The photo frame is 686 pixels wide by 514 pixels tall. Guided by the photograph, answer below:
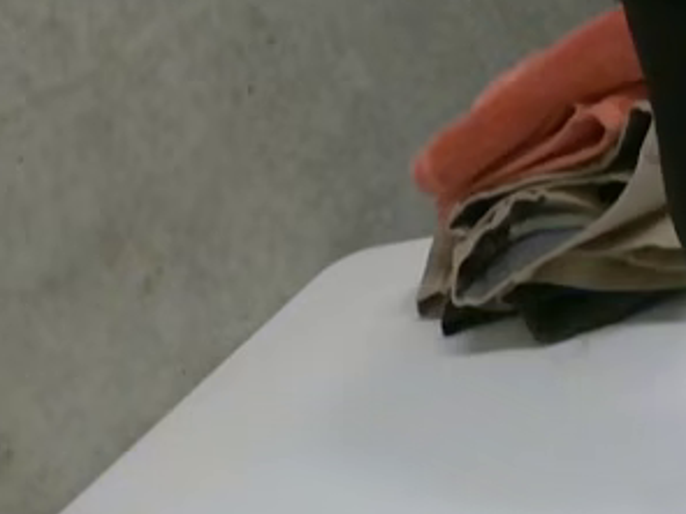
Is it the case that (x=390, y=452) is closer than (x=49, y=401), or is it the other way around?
(x=390, y=452)

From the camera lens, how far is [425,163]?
2.154 ft

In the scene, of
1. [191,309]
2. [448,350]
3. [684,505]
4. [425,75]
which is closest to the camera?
[684,505]

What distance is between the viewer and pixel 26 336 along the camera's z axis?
0.73 m

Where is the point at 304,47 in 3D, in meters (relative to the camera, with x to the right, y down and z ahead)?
(-0.045, -0.241, 1.031)

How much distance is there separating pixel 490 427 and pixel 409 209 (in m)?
0.59

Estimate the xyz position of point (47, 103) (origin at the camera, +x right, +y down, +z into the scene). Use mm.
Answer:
(-260, -136, 772)

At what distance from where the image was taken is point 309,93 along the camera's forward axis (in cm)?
102.4

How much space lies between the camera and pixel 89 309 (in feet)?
2.55

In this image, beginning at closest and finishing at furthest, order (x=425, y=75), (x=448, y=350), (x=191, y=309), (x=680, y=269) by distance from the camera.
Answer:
(x=680, y=269) < (x=448, y=350) < (x=191, y=309) < (x=425, y=75)

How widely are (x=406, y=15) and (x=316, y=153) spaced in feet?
0.93

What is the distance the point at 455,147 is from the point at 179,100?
35.5 centimetres

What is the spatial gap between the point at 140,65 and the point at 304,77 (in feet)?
0.75

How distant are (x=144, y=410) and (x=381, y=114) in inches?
19.35

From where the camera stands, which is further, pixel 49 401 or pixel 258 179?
pixel 258 179

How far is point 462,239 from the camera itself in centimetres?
64.2

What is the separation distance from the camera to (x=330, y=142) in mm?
1039

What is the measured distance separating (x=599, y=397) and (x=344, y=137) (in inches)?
22.92

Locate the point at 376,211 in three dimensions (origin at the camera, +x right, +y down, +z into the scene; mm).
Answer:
(37, -55, 1085)

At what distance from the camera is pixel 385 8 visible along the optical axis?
115.4cm

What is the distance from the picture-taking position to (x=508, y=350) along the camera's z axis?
0.64 metres

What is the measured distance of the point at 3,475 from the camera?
701mm
